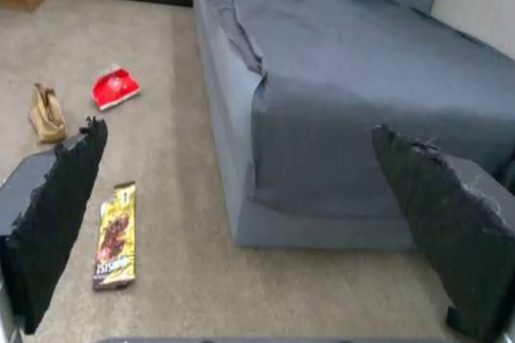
### Jaw opening for the wrapper at (x=116, y=236)? Tell me briefly.
The true width of the wrapper at (x=116, y=236) is 0.079 metres.

### how long is the thing, the wrapper at (x=116, y=236)
Tell me briefly.
The actual length of the wrapper at (x=116, y=236) is close to 0.200 metres.

